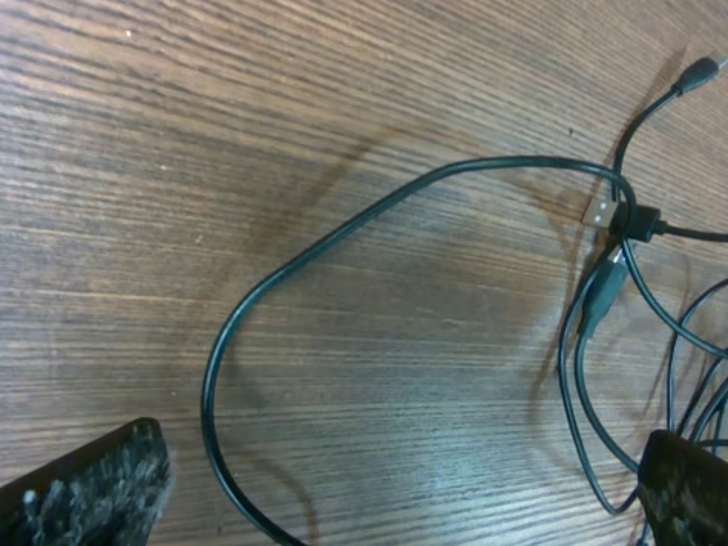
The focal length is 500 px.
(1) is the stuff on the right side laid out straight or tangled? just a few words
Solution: loosely tangled
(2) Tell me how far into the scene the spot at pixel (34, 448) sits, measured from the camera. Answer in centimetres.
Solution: Around 13.5 cm
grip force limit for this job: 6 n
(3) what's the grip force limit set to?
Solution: the grip force limit is set to 6 n.
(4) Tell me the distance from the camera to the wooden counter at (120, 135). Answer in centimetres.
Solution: Around 12.8 cm
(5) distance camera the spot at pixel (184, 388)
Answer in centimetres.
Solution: Around 14.8 cm
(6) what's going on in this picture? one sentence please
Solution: some black cables with small connectors lie looped across a brown wood-grain surface, with dark gripper tips showing at the bottom corners.
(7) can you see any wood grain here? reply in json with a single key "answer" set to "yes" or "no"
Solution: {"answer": "yes"}
